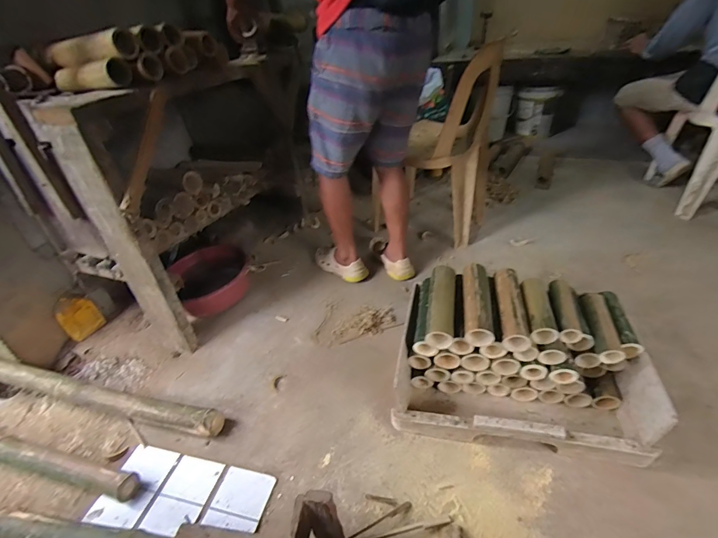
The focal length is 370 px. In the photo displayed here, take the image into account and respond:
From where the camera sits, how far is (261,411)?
1093 millimetres

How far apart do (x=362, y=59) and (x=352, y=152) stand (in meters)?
0.271

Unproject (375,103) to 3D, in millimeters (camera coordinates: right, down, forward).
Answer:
(48, -475, 1062)

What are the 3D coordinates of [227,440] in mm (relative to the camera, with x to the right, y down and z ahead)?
(-370, 482, 1042)

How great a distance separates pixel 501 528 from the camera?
31.59 inches

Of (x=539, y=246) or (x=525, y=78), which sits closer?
(x=539, y=246)

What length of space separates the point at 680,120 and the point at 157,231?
225.9cm

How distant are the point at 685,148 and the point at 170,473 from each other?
2.905m

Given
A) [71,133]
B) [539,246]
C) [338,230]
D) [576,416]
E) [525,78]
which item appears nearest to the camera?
[71,133]

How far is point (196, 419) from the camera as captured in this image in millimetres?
1033

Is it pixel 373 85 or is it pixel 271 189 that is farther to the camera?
pixel 271 189

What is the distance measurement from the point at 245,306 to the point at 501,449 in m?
0.960

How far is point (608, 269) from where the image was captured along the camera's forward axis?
1.399 meters

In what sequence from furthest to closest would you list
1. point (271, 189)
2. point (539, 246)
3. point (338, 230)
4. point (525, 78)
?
point (525, 78) → point (271, 189) → point (539, 246) → point (338, 230)

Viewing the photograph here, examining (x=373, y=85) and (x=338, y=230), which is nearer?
(x=373, y=85)

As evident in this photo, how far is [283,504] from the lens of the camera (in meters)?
0.890

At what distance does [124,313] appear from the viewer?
1.539 meters

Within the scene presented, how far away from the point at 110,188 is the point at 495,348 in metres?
1.078

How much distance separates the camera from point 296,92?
5.184 feet

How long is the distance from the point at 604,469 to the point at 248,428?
91.7 centimetres

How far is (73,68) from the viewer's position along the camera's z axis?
1.038m

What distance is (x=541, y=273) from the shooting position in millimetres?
1411

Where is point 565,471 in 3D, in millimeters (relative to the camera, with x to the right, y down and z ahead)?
(488, 480, 876)
